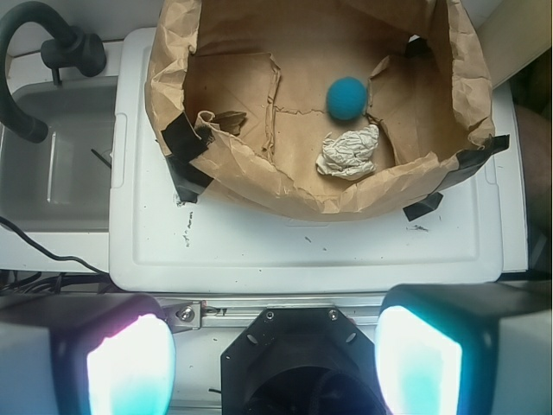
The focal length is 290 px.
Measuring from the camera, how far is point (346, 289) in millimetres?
280

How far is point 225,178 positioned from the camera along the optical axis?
7.10 inches

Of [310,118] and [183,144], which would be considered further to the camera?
[310,118]

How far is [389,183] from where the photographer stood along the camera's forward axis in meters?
0.18

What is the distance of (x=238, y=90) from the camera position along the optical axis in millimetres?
303

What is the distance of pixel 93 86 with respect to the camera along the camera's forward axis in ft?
1.07

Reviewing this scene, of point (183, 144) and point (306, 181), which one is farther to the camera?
point (306, 181)

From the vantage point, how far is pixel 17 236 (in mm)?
307

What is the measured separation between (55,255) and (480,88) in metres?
0.43

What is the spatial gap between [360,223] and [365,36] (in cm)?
20.1

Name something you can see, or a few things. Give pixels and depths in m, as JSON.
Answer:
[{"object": "crumpled white paper wad", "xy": [348, 152], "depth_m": 0.264}, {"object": "black faucet", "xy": [52, 52], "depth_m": 0.294}, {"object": "cut-down brown paper bag", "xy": [258, 177], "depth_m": 0.173}, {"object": "blue ball", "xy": [346, 98], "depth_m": 0.273}, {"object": "white board", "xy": [302, 252], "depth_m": 0.284}]

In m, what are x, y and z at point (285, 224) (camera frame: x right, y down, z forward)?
(0.023, 0.013, 0.287)

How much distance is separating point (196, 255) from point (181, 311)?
0.06 m

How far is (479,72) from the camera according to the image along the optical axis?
0.19 meters

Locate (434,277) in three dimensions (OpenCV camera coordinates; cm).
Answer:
(17.2, 6.6, 27.9)

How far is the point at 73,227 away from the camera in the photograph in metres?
0.31

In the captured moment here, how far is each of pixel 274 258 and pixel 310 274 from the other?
39mm
